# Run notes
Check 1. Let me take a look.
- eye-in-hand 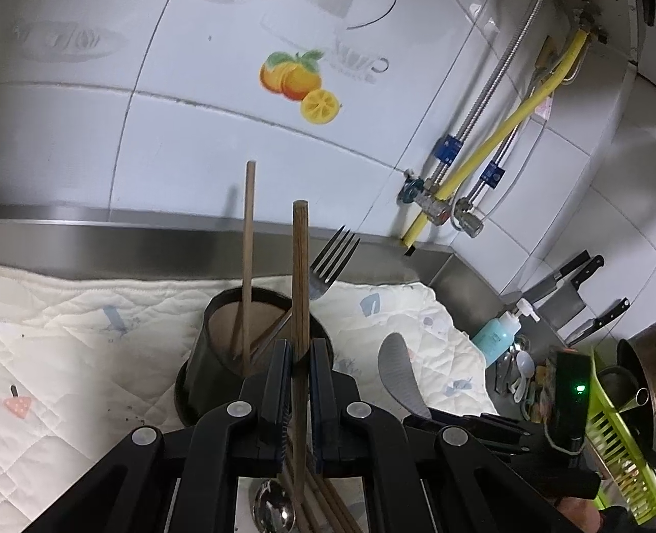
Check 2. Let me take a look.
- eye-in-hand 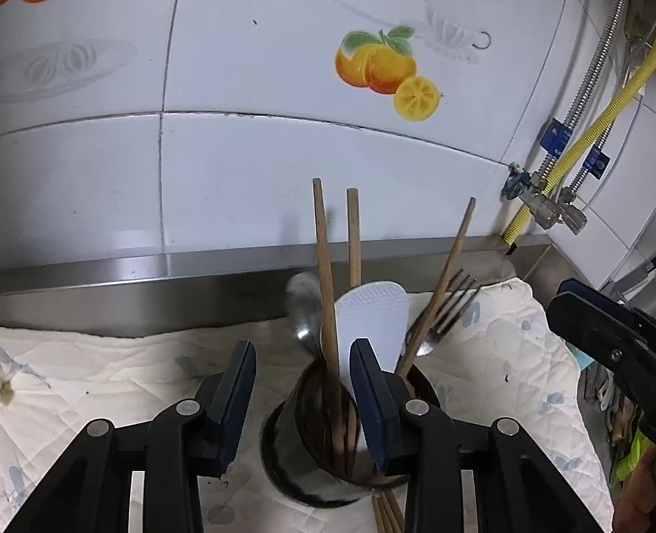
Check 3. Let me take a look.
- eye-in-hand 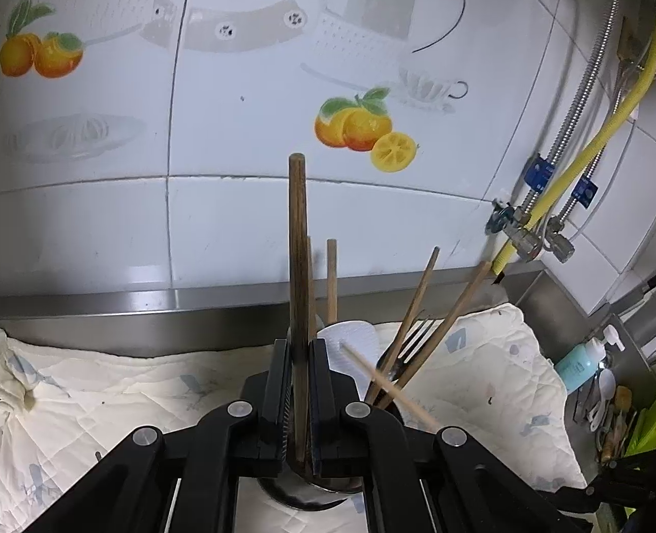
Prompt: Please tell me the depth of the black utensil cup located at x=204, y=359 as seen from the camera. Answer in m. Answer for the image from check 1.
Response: 0.193m, roughly.

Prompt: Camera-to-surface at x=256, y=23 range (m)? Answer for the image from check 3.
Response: About 0.141m.

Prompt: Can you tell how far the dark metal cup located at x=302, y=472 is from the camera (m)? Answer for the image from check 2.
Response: That's 0.167m.

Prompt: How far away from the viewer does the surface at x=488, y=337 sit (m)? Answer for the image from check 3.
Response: Roughly 0.472m from the viewpoint.

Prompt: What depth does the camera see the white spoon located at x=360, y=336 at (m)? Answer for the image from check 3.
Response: Maybe 0.230m.

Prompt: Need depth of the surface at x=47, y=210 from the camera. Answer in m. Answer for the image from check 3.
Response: Roughly 0.156m.

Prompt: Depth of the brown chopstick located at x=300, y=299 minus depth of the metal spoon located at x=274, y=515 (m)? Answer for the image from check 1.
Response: Approximately -0.053m.

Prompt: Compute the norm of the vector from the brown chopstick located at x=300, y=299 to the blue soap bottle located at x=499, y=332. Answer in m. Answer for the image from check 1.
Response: It's about 0.540m.

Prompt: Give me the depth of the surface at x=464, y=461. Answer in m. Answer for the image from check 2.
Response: Depth: 0.067m.

